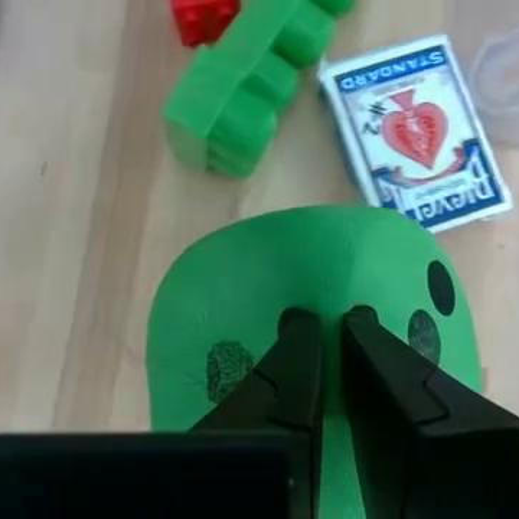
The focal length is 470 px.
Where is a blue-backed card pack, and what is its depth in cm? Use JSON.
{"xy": [423, 166], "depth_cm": 22.3}
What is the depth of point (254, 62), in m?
0.205
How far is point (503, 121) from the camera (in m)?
0.246
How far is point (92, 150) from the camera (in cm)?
23.8
